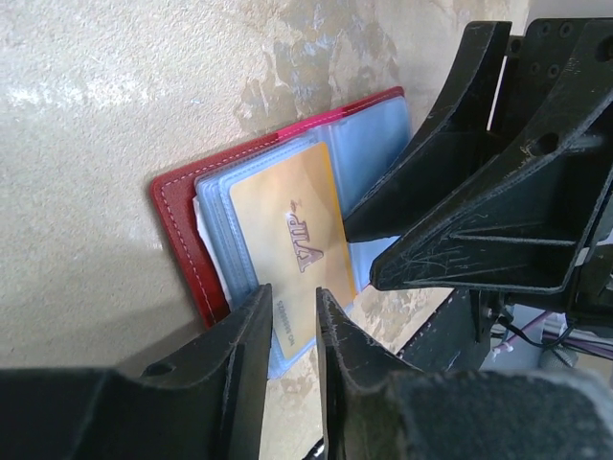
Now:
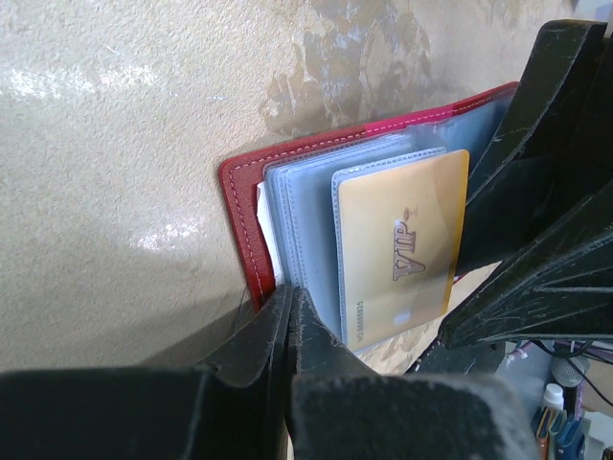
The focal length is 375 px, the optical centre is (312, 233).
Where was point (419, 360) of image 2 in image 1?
[402, 351]
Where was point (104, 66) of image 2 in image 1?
[90, 75]
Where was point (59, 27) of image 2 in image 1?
[50, 41]
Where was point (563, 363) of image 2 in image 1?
[552, 357]
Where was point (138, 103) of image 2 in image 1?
[121, 107]
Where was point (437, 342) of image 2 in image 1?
[419, 333]
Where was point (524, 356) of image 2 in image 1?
[510, 349]
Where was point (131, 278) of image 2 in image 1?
[119, 265]
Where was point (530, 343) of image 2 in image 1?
[514, 336]
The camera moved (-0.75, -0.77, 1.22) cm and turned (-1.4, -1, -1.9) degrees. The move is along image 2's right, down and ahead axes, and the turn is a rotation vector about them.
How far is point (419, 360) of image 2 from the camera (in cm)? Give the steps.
Match in image 1: (402, 351)
Lens distortion: small
Without the rotation = (402, 351) rotated by (1.4, 1, 1.9) degrees = (404, 344)
Shift in y = 344 - 360 = -16 px
Pixels from centre = 344 - 233 = 111 px
Depth = (focal length · move down - pixels from centre · move ahead) / shift = (375 · (-0.77) - 111 · 1.22) / (-16) = (-288.75 - 135.42) / (-16) = -424.17 / (-16) = 26.5 cm
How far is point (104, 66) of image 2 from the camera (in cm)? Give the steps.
Match in image 1: (90, 75)
Lens distortion: small
Without the rotation = (90, 75) rotated by (1.4, 1, 1.9) degrees = (102, 59)
Shift in y = 59 - 66 = -7 px, too small to triangulate
Estimated depth ≈ 9.3 cm
